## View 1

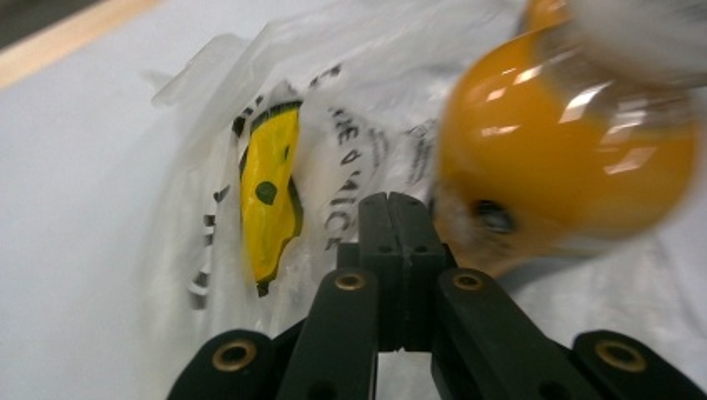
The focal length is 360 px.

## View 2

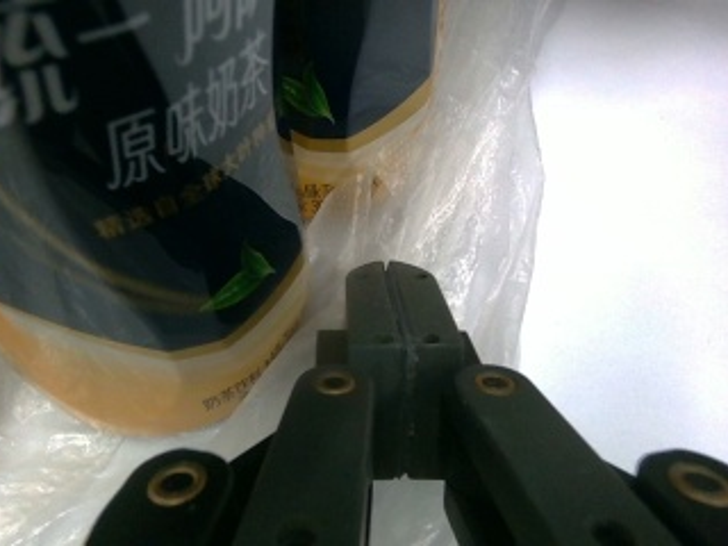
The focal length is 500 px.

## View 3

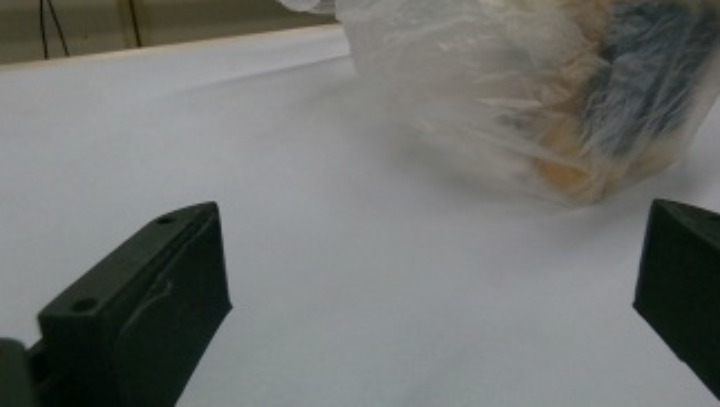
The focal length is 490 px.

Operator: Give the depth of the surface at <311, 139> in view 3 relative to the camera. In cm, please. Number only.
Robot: 31.8
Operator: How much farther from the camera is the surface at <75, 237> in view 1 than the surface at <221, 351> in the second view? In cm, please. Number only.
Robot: 12.0
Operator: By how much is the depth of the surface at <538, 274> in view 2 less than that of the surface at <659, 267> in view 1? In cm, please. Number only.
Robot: 8.7
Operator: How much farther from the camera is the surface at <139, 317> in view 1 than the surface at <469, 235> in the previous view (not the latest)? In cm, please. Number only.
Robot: 6.1
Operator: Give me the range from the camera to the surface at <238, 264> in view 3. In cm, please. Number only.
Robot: 22.4
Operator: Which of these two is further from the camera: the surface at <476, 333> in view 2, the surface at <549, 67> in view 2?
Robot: surface at <549, 67> in view 2
